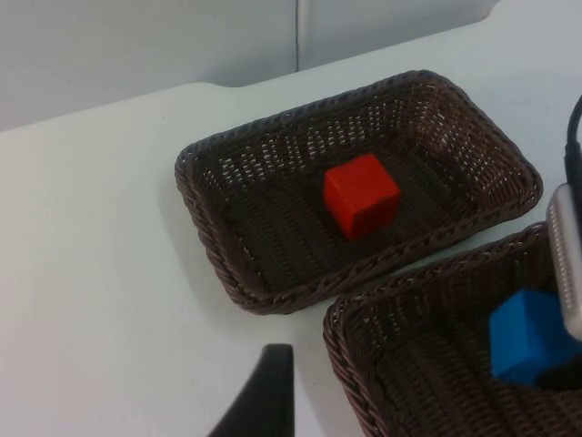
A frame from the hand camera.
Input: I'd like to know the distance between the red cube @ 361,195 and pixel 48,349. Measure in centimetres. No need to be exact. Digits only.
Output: 30
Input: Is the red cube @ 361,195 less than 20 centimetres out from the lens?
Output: No
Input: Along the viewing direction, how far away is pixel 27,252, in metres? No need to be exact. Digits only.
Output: 0.53
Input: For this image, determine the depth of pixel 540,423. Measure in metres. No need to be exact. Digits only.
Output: 0.43
